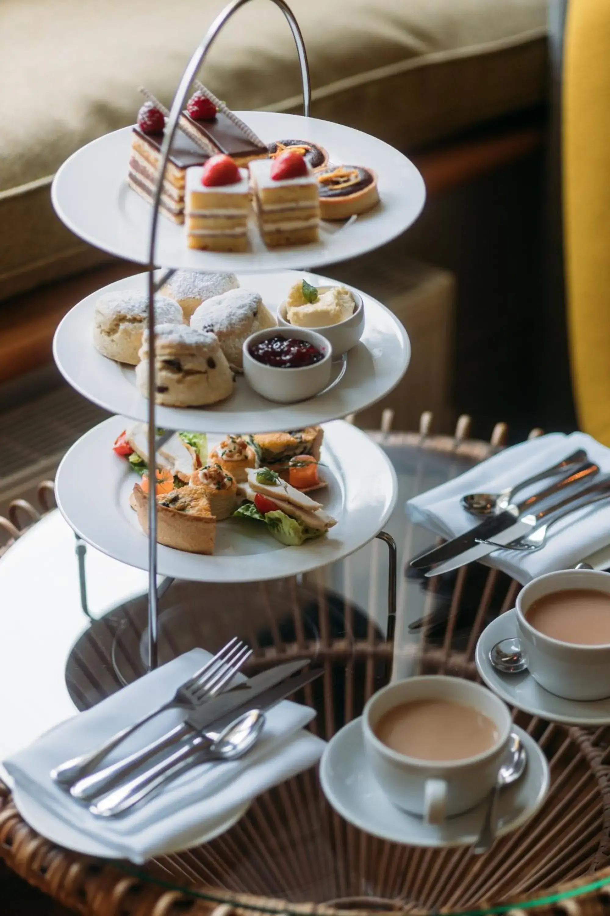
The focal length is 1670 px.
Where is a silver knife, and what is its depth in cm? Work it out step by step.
Location: (185, 728)
Edges: (73, 796), (307, 659)
Size in pixels = sqrt((307 - 73)**2 + (796 - 659)**2) = 271 px
Actual size ~ 18.5 cm
Depth = focal length * actual size / size in pixels = 1670 * 18.5 / 271 = 114.0 cm
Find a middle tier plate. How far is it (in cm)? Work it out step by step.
Location: (242, 402)
Edges: (59, 366), (407, 364)
Size in pixels = sqrt((407 - 59)**2 + (366 - 364)**2) = 348 px
Actual size ~ 25.5 cm
Depth = focal length * actual size / size in pixels = 1670 * 25.5 / 348 = 122.4 cm
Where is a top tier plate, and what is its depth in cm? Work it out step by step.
Location: (131, 216)
Edges: (54, 205), (424, 194)
Size in pixels = sqrt((424 - 54)**2 + (205 - 194)**2) = 370 px
Actual size ~ 25.5 cm
Depth = focal length * actual size / size in pixels = 1670 * 25.5 / 370 = 115.1 cm
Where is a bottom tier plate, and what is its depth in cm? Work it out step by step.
Location: (236, 538)
Edges: (58, 505), (389, 510)
Size in pixels = sqrt((389 - 58)**2 + (510 - 505)**2) = 331 px
Actual size ~ 25.8 cm
Depth = focal length * actual size / size in pixels = 1670 * 25.8 / 331 = 130.2 cm
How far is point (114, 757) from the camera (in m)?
1.122
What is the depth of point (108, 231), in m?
1.105
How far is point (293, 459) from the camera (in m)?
1.330
